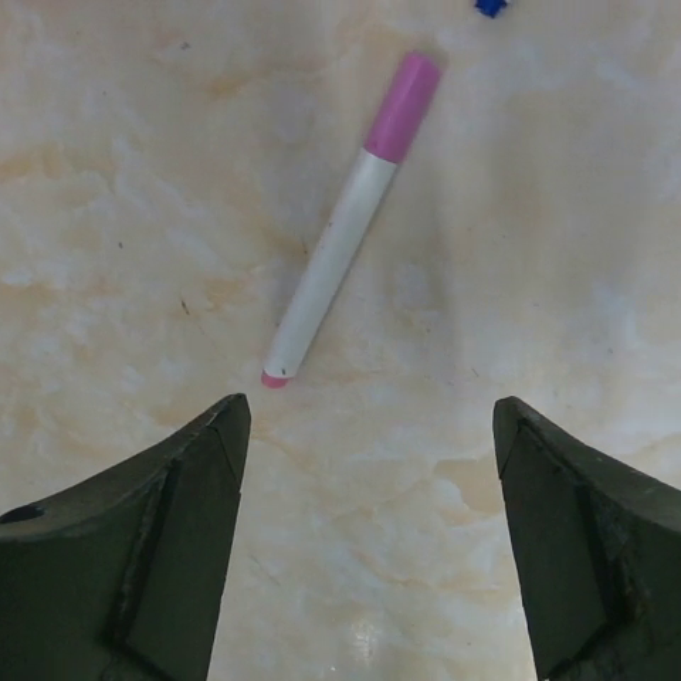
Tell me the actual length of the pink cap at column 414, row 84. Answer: 32 mm.
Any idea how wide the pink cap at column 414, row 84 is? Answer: 13 mm.
